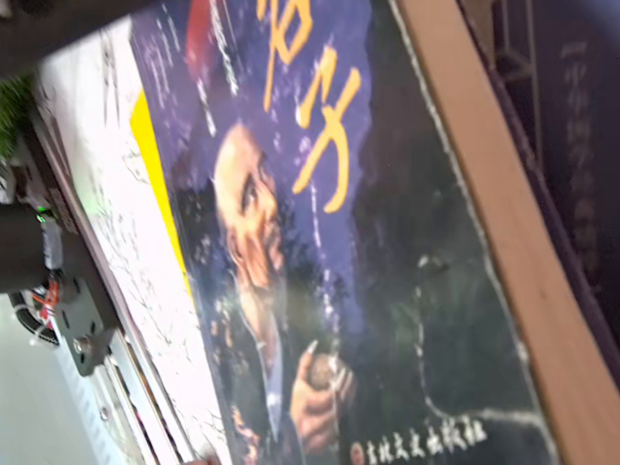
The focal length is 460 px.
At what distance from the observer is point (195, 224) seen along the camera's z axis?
18.4 centimetres

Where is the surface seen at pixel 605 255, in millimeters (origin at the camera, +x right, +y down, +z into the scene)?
(59, 4, 84)

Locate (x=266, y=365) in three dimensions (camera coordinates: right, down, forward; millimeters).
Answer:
(-12, 38, 142)

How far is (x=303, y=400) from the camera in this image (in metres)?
0.122

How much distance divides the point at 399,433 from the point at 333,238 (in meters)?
0.042

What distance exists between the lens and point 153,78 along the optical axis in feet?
0.698

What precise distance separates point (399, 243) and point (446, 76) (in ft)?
0.097

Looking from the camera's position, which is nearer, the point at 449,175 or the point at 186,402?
the point at 449,175

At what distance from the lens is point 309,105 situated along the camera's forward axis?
0.368 feet

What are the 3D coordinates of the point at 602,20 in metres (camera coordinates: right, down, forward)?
(0.057, -0.039, 0.083)

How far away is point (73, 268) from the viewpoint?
358mm

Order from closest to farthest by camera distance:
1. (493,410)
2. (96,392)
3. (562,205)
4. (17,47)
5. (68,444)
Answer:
(493,410), (562,205), (17,47), (96,392), (68,444)

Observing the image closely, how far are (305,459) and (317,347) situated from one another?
0.031 metres

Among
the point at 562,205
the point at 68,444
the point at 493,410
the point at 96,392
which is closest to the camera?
the point at 493,410

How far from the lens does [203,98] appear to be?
17.0 cm

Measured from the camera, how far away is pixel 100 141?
332 millimetres

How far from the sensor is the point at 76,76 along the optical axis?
352 millimetres

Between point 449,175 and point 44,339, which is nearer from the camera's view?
point 449,175

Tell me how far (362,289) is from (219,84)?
0.092m

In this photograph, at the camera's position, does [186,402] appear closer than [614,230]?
No

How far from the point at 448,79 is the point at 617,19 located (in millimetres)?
36

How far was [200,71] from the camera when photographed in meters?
0.170

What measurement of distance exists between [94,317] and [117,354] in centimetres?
2.9
